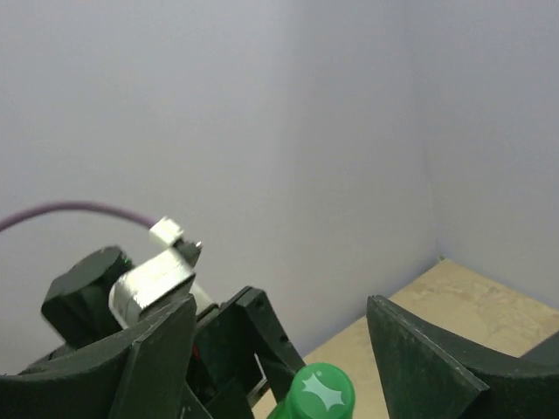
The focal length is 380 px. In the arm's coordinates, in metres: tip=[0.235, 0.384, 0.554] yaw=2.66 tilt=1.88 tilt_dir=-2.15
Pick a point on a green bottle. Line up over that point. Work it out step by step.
Green bottle: pixel (320, 399)
Where the gripper would land: (318, 403)
Gap right in the picture ≈ 0.001 m
Gap up in the picture ≈ 0.003 m
Picture right, in the arm's axes = (cos(yaw), sin(yaw)) = (cos(2.66), sin(2.66)) = (-0.886, 0.463)
Picture up, in the arm's axes = (-sin(yaw), cos(yaw)) = (-0.463, -0.886)
Move = gap right × picture right + gap up × picture up = 0.001 × (-0.886, 0.463) + 0.003 × (-0.463, -0.886) = (-0.002, -0.002) m
New position = tip + move = (0.235, 0.384) + (-0.002, -0.002) = (0.233, 0.382) m
Distance to move = √((-0.002)² + (-0.002)²) = 0.003 m
Already lined up (within 0.02 m)? 0.003 < 0.02, so yes
